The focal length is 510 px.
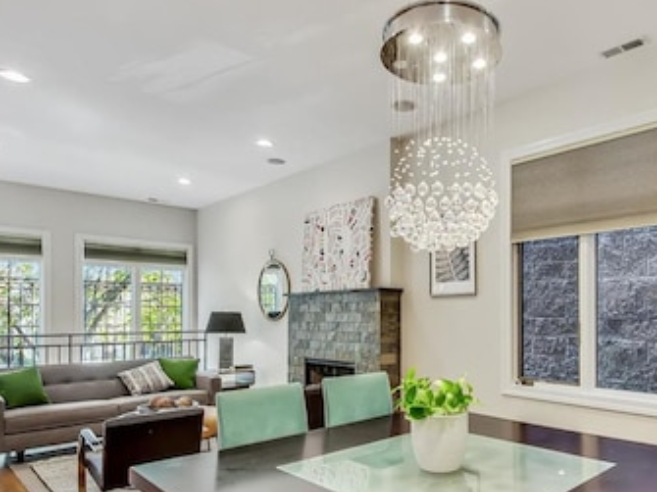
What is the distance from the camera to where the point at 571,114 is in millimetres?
3380

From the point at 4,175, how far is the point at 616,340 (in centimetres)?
685

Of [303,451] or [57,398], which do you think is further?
[57,398]

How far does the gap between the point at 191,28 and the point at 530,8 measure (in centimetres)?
189

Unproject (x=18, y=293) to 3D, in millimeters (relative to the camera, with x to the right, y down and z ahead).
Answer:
(-3718, 647, 7104)

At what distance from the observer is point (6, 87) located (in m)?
4.28

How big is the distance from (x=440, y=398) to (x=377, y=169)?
353cm

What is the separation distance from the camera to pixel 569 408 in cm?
315

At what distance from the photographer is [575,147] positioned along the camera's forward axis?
3.33 metres

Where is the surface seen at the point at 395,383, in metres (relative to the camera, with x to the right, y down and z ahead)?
(0.62, 1.25, 4.52)

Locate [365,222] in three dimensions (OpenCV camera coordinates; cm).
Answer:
(39, -20, 495)

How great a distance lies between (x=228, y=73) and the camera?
12.4 ft

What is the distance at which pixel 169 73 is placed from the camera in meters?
3.86

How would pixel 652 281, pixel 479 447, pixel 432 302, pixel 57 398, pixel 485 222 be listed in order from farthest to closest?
pixel 57 398 → pixel 432 302 → pixel 652 281 → pixel 485 222 → pixel 479 447

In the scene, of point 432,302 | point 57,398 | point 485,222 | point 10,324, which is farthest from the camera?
point 10,324

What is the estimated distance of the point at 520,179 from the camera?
367cm

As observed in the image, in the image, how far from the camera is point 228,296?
742cm

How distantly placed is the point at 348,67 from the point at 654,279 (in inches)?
94.1

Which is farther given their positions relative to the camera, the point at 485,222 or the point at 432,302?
the point at 432,302

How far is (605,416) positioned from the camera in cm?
295

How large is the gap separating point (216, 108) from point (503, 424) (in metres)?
3.27

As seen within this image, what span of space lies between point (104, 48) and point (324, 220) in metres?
2.53

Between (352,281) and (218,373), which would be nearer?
(352,281)
